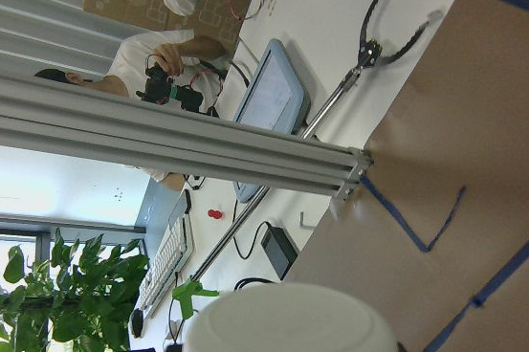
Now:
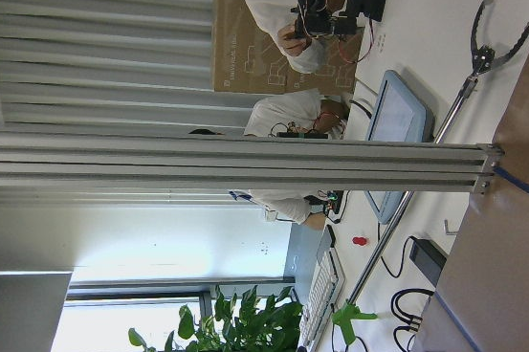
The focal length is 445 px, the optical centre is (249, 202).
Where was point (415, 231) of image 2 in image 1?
[271, 217]
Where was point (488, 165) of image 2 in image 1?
[355, 173]
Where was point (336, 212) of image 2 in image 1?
[196, 178]
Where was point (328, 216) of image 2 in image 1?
[187, 180]
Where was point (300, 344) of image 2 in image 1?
[138, 306]
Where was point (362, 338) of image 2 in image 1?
[200, 311]
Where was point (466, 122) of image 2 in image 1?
[340, 116]
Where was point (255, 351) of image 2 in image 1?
[91, 302]
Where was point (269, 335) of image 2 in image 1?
[109, 286]
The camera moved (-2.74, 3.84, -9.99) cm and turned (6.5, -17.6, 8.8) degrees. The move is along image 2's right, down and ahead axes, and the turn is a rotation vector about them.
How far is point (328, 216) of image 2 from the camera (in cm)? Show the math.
Same point in image 1: (187, 180)
Lens distortion: small
Without the rotation = (187, 180) rotated by (-6.5, 17.6, -8.8) degrees = (326, 230)
Disparity in y = 230 − 216 = 14 px
Pixels from centre = 230 − 202 = 28 px
Depth = (focal length × move down − pixels from centre × move ahead) ÷ disparity = (445 × 3.84 − 28 × (-9.99)) ÷ 14 = (1708.8 − (-279.72)) ÷ 14 = 1988.52 ÷ 14 = 142.0 cm
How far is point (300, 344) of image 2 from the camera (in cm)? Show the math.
Same point in image 1: (138, 306)
Lens distortion: small
Without the rotation = (138, 306) rotated by (-6.5, 17.6, -8.8) degrees = (296, 364)
Disparity in y = 364 − 344 = 20 px
Pixels from centre = 364 − 202 = 162 px
Depth = (focal length × move down − pixels from centre × move ahead) ÷ disparity = (445 × 3.84 − 162 × (-9.99)) ÷ 20 = (1708.8 − (-1618.38)) ÷ 20 = 3327.18 ÷ 20 = 166.4 cm
